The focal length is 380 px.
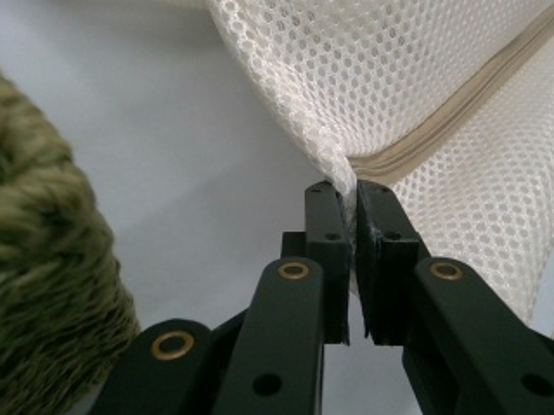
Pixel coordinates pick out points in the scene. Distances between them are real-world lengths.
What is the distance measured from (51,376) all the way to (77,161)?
10.1cm

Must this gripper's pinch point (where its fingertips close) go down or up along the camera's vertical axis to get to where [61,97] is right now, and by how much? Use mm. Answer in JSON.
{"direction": "up", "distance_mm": 54}

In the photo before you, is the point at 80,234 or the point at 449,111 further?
the point at 449,111

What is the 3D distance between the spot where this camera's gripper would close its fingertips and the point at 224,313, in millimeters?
77

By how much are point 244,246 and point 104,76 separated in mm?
112

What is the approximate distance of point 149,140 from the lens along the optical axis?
0.186 meters

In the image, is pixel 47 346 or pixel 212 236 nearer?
pixel 47 346

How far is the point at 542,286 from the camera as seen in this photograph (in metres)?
0.201

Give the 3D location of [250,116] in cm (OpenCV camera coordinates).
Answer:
(-1.4, -4.9, 20.5)

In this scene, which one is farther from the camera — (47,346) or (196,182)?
(196,182)

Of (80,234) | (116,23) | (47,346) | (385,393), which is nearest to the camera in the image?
(80,234)

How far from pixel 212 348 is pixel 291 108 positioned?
7.4cm

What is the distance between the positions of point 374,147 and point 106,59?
5.67 inches

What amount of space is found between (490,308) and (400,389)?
12.0 cm

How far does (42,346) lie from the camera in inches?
3.25

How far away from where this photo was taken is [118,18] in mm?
213

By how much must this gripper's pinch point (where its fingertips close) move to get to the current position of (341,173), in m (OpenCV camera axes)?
(0.000, -0.012, -0.002)

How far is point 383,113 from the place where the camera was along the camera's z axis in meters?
0.175

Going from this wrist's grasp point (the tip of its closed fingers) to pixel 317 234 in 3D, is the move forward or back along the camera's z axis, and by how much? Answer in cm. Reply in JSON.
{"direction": "back", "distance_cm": 2.7}

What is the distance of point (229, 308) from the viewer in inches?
6.33

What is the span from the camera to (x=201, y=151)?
189mm

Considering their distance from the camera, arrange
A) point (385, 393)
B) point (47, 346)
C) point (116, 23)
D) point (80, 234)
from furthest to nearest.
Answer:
point (116, 23) > point (385, 393) > point (47, 346) > point (80, 234)

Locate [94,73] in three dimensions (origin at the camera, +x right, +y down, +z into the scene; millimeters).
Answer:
(-91, -67, 195)

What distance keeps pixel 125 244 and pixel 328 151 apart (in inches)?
3.97

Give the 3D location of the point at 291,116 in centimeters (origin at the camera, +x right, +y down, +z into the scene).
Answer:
(0.5, -2.7, 11.1)

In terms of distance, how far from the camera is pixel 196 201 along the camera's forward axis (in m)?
0.178

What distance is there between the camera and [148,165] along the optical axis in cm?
18.0
